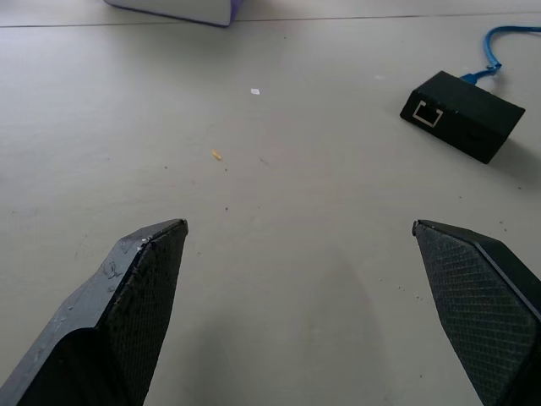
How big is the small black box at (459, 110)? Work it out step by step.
Actual span ≈ 5.3 cm
Edges: (418, 88), (507, 137)
Span in pixels = √((507 − 418)² + (137 − 88)²) = 102 px
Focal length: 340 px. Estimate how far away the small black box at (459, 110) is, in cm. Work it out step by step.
Distance = focal length × actual span ÷ span in pixels = 340 × 5.3 ÷ 102 = 17.7 cm
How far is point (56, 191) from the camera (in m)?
0.131
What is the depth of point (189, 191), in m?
0.140
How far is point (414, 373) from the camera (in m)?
0.100
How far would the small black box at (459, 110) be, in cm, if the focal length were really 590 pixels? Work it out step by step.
Distance = focal length × actual span ÷ span in pixels = 590 × 5.3 ÷ 102 = 30.7 cm
